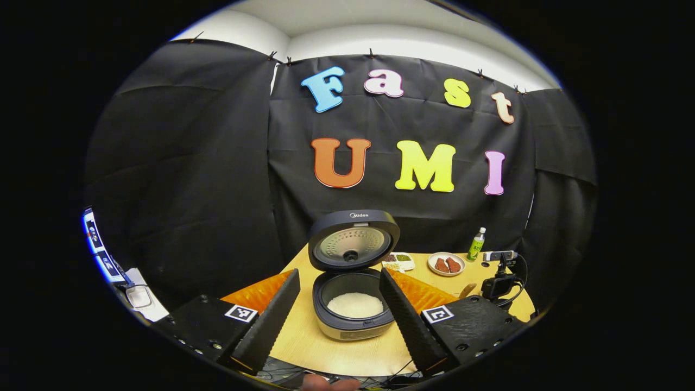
Please compute the straight-line distance between the spot at pixel x=372, y=141 and the cloth wall at x=207, y=163. In cm, please.
81.0 cm
The spot at pixel x=212, y=127 to the spot at pixel x=244, y=224, how far, in cm?
57.1 cm
Tell me which of the spot at pixel x=350, y=199 and the cloth wall at x=207, y=163 sits nearer to the lens.
the cloth wall at x=207, y=163
How far into the scene is the spot at pixel x=212, y=127, counting from the camera, in cm?
52.3 cm
